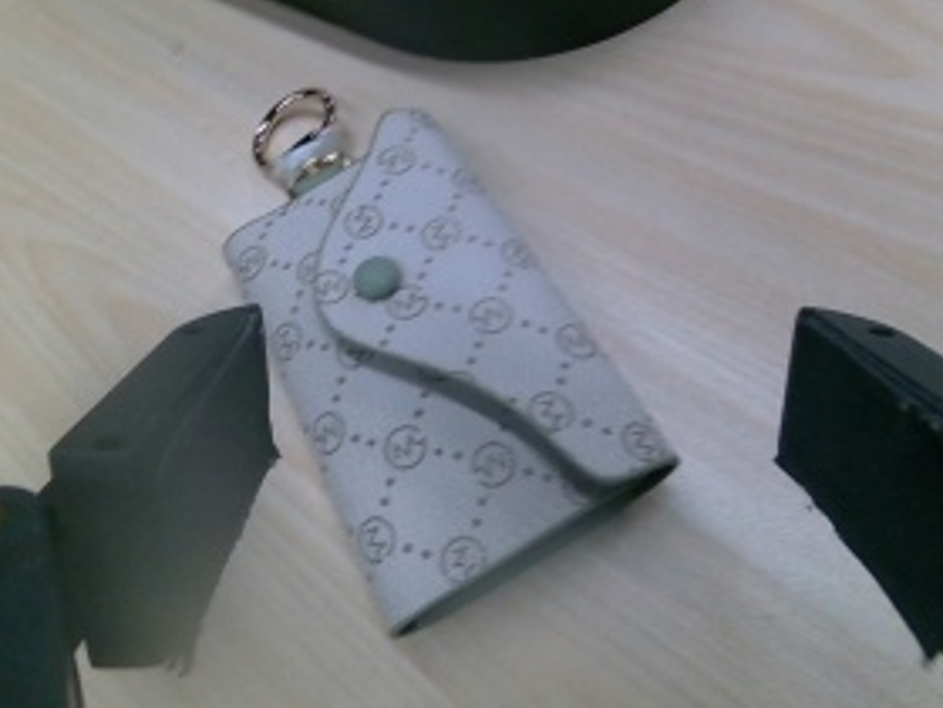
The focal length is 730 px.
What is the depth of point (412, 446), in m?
0.146
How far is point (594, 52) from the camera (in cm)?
21.1
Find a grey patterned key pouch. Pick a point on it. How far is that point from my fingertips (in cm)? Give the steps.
Where the fingertips would meet: pixel (518, 345), depth ≈ 11.2 cm
Grey patterned key pouch: pixel (483, 433), depth ≈ 14.5 cm
Forward = object depth - fingertip depth = 14.5 - 11.2 = 3.3 cm
Right of the fingertips ≈ -0.4 cm
Down from the fingertips ≈ 1.9 cm
Total distance = √(forward² + right² + down²) = √(3.3² + (-0.4)² + 1.9²) = 3.8 cm
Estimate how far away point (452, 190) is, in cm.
17.0
